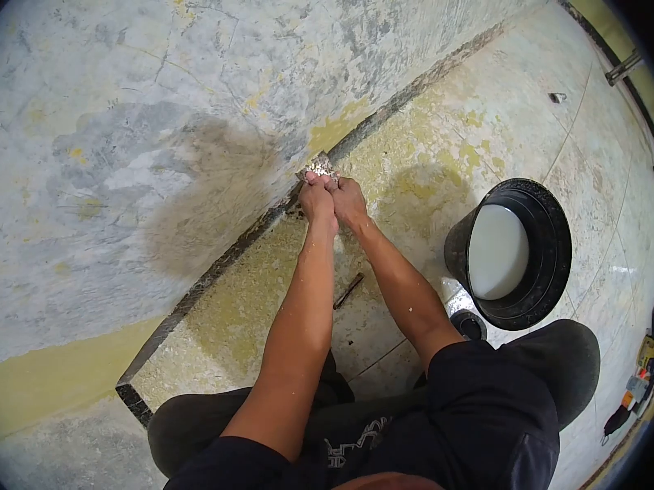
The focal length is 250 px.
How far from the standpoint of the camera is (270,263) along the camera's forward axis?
0.602 meters

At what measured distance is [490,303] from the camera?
0.400 meters

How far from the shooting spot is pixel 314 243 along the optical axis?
394 mm

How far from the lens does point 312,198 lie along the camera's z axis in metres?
0.419

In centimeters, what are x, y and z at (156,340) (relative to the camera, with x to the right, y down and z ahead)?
(-53.1, 30.4, 61.5)

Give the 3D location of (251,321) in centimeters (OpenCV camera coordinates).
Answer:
(-19.6, 19.9, 61.3)

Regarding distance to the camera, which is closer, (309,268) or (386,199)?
(309,268)

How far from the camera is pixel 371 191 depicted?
56.5 centimetres

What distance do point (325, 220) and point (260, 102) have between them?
0.729ft

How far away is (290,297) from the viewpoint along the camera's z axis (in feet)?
1.171

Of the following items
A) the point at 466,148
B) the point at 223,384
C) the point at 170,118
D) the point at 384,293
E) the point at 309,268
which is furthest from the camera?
the point at 223,384

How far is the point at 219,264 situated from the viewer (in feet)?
1.811

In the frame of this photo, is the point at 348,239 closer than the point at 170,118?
No

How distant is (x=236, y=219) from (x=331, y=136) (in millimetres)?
231

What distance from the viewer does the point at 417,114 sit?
54.3cm

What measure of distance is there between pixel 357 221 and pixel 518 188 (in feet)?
0.990

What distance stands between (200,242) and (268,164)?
0.179 metres

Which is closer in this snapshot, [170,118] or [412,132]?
[170,118]

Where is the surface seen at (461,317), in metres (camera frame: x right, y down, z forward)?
(0.325, 0.171, 0.520)

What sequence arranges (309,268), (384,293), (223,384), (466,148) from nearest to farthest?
(309,268) → (384,293) → (466,148) → (223,384)

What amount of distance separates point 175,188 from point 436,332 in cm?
40.4

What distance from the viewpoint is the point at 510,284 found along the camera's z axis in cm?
39.8

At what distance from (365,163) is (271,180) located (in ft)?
0.831
